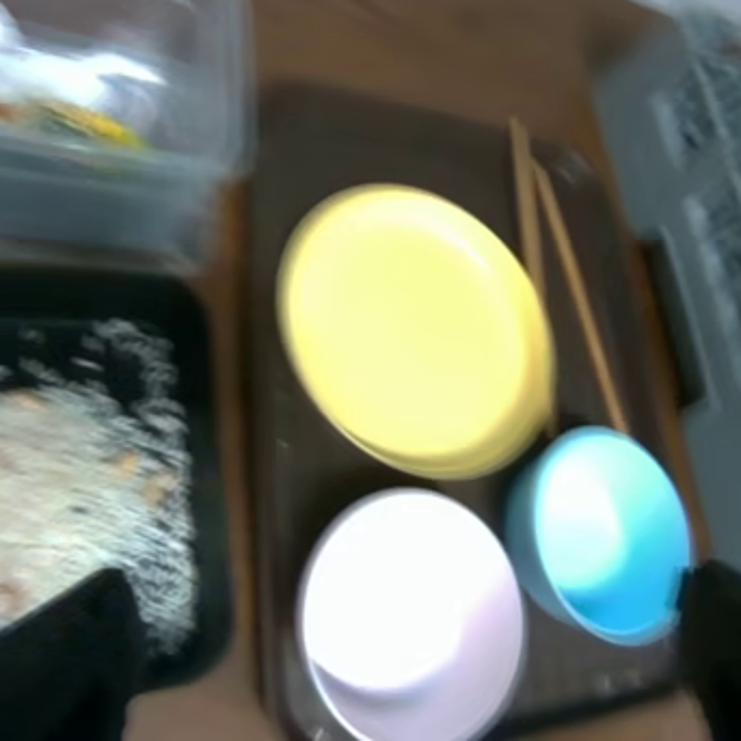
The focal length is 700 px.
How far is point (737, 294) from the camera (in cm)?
50.0
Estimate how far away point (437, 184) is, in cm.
49.4
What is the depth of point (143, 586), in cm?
32.2
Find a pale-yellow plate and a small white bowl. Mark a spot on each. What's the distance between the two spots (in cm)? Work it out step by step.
Pale-yellow plate: pixel (409, 307), depth ≈ 44.7 cm
Small white bowl: pixel (409, 608), depth ≈ 37.1 cm
Gap in the image plane ≈ 16.4 cm
Depth gap = 44.7 − 37.1 = 7.6 cm
Straight-line distance = √(gap in the image plane² + depth gap²) = √(16.4² + 7.6²) = 18.1 cm
